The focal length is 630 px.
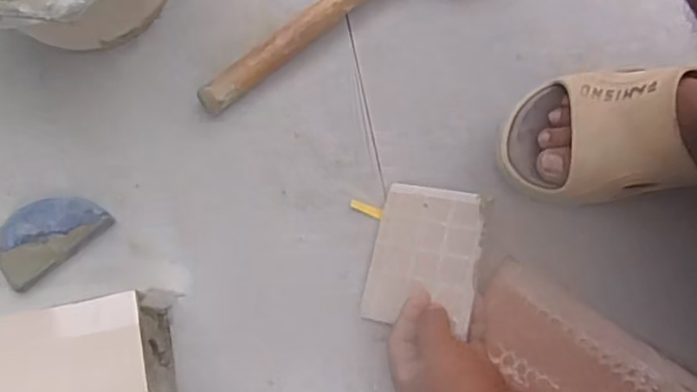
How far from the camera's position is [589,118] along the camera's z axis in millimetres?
504

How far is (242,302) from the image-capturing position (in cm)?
53.4

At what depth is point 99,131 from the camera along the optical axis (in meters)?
0.562

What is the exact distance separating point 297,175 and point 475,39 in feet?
0.683

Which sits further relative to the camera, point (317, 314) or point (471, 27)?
point (471, 27)

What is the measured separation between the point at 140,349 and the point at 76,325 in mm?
47

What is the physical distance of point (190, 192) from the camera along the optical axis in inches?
21.95

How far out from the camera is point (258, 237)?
0.548m

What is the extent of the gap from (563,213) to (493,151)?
0.266ft

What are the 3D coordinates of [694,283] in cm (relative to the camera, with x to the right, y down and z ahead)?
(29.0, 7.3, 52.6)

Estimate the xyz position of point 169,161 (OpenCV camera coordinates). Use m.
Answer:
(-0.160, -0.031, 0.561)

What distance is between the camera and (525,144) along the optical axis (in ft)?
1.734

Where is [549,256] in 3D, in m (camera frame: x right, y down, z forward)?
(0.171, 0.052, 0.536)

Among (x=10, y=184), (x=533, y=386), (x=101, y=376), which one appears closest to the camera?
(x=101, y=376)

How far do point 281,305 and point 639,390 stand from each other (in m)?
0.295

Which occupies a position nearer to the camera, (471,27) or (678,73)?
(678,73)

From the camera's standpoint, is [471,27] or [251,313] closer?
[251,313]

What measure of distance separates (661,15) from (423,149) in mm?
254

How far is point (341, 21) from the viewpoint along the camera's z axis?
0.564 metres

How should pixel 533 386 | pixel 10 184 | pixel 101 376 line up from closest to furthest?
pixel 101 376, pixel 533 386, pixel 10 184

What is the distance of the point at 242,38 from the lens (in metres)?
0.586

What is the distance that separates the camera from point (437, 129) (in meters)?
0.562

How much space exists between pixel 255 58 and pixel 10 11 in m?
0.196
